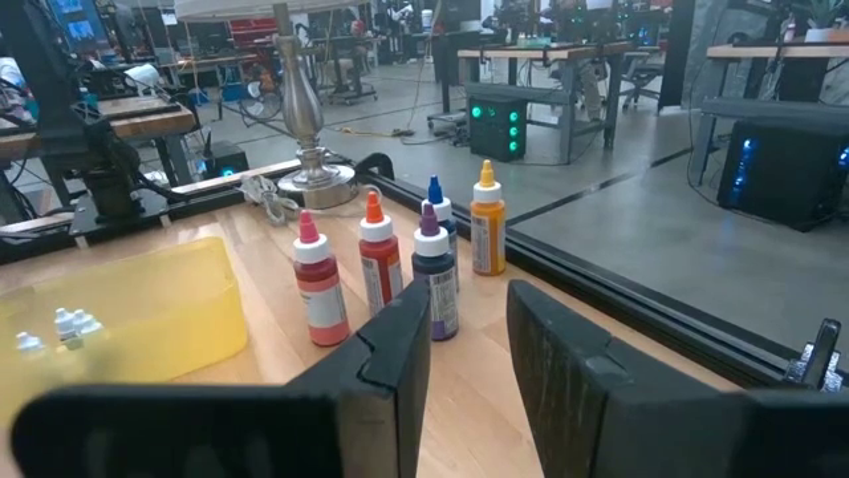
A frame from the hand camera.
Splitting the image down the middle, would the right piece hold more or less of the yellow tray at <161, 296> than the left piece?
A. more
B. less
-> B. less
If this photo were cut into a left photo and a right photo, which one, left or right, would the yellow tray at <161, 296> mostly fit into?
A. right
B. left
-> B. left
